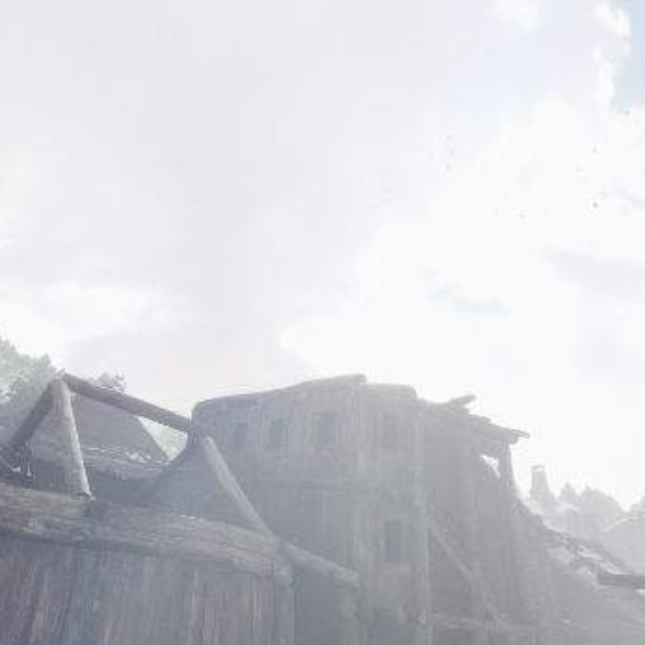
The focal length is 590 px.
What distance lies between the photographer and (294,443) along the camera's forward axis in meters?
19.4

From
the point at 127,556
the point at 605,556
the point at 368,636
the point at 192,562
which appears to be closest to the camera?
the point at 127,556

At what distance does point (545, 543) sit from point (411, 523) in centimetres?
1000

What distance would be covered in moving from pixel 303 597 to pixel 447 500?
8047mm

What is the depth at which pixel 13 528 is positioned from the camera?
10.5 metres

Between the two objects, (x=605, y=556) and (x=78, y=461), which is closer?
(x=78, y=461)

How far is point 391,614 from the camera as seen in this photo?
16439 millimetres

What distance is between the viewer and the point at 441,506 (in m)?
22.4

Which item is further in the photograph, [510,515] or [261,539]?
[510,515]

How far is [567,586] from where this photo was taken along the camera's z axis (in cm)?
2846

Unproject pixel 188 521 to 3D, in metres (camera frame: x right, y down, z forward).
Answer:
(-2.95, 4.15, 12.99)

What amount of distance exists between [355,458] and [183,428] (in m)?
5.14

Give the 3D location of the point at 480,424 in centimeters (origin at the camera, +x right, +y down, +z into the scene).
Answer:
(473, 310, 2090)

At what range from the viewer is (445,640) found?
68.9 feet

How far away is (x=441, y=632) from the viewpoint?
827 inches

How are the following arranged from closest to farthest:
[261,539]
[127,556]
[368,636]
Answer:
[127,556] → [261,539] → [368,636]

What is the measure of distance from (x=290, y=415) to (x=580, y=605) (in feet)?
52.1

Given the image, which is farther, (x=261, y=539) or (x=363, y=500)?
(x=363, y=500)

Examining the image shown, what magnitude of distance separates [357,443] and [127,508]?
284 inches

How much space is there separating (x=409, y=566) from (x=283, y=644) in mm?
4996

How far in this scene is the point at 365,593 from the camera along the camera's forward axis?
1624 cm

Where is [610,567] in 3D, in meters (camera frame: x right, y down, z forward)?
(11.63, 10.04, 29.70)

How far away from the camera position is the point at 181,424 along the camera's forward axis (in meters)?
18.1
